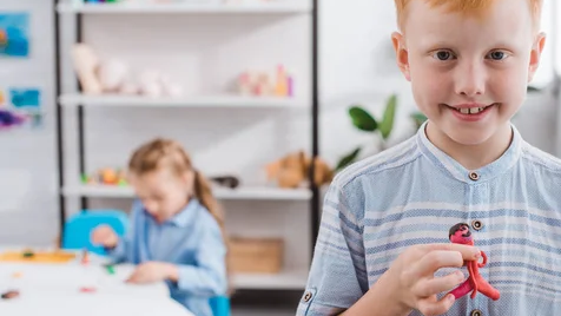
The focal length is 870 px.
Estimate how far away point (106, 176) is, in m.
4.172
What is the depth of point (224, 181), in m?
4.125
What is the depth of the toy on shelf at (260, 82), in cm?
406.4
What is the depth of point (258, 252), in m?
4.137
